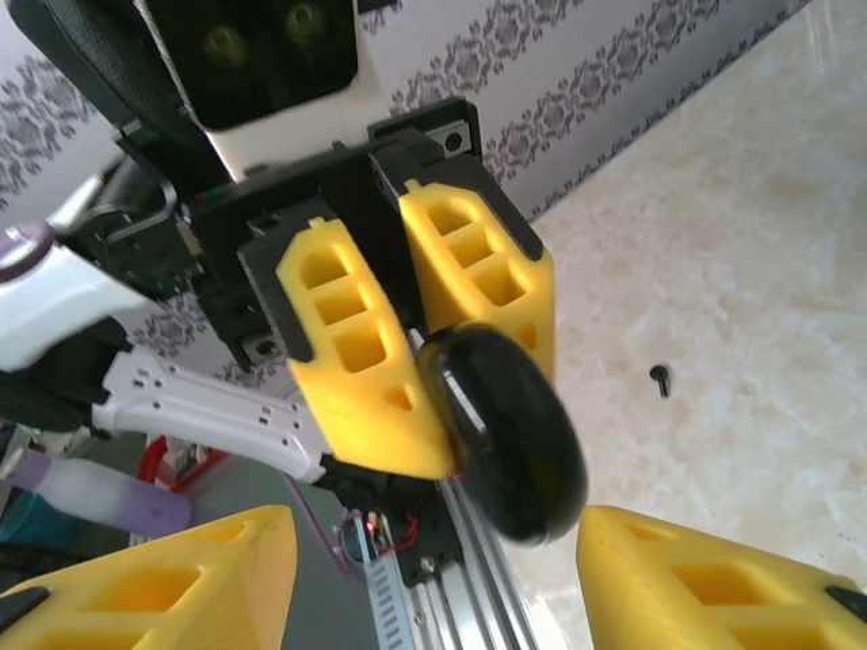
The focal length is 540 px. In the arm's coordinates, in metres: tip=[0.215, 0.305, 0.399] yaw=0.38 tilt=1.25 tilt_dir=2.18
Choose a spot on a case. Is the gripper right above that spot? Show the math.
Case: pixel (508, 434)
Spot straight below the gripper: below the image
Gap right in the image ≈ 0.015 m
Gap up in the image ≈ 0.014 m
Image right, in the arm's axes = (cos(yaw), sin(yaw)) = (cos(0.38), sin(0.38)) = (0.929, 0.371)
Image up, in the arm's axes = (-sin(yaw), cos(yaw)) = (-0.371, 0.929)
Move = gap right × image right + gap up × image up = 0.015 × (0.929, 0.371) + 0.014 × (-0.371, 0.929) = (0.009, 0.019) m
Target = tip + move = (0.215, 0.305) + (0.009, 0.019) = (0.224, 0.324) m
Distance to move = √(0.009² + 0.019²) = 0.021 m
Lined up (within 0.02 m)? 0.021 ≥ 0.02, so no
